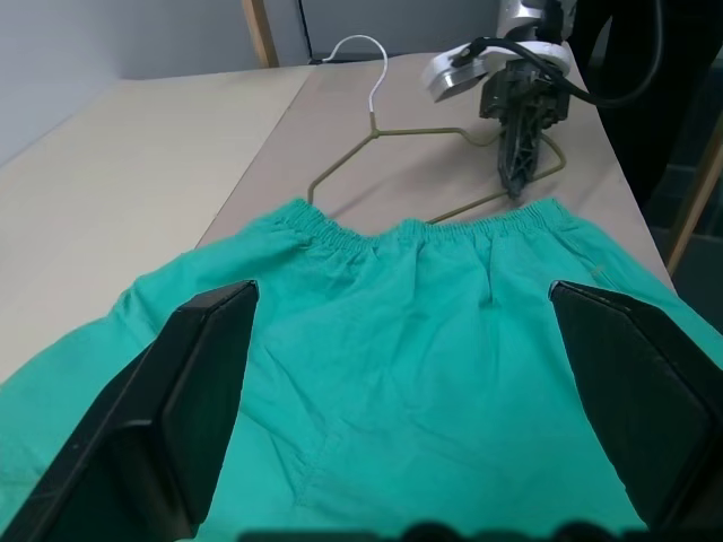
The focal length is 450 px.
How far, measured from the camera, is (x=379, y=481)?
8.81 inches

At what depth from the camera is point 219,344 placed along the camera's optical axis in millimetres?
80

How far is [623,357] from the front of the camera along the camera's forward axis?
0.256ft

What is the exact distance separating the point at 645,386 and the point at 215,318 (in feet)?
0.242

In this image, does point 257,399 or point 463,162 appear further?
point 463,162

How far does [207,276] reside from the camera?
0.348 meters

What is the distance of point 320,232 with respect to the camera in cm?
36.7

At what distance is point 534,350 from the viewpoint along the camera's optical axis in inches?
10.13

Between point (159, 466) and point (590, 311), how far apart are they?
82mm

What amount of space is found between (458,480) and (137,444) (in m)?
0.195

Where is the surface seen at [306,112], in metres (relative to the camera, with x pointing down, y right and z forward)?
(-0.212, -0.070, 0.592)

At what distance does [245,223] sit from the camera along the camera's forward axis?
0.423 m

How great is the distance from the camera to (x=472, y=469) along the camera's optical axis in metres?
0.222

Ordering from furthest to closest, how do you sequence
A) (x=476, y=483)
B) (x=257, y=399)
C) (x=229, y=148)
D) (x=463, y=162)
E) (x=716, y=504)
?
(x=229, y=148) > (x=463, y=162) > (x=257, y=399) > (x=476, y=483) > (x=716, y=504)

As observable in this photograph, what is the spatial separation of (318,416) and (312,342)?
50 millimetres

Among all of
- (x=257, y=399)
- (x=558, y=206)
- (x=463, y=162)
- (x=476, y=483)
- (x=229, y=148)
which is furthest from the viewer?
(x=229, y=148)

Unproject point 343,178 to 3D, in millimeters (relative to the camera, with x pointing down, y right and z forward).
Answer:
(-94, -15, 451)

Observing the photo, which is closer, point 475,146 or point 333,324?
point 333,324

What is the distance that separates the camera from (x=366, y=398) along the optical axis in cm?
25.8

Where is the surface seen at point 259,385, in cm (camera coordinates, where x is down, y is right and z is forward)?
(6.9, -6.1, 27.1)

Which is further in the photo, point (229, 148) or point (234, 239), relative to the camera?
point (229, 148)

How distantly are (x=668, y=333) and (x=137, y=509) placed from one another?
0.087 metres

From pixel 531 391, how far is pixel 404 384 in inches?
2.76
